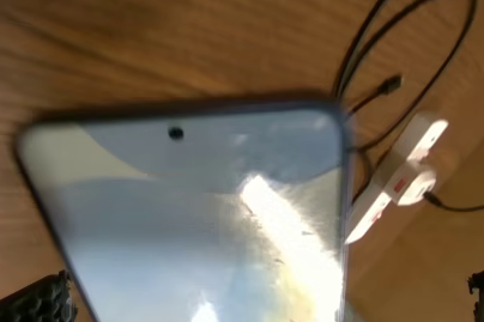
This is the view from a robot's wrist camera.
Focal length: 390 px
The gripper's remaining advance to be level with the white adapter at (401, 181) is 335 millimetres.
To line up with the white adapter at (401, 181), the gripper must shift right.
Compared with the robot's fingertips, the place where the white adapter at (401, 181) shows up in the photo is higher.
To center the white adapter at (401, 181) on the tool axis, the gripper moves 165 millimetres right and 155 millimetres down.
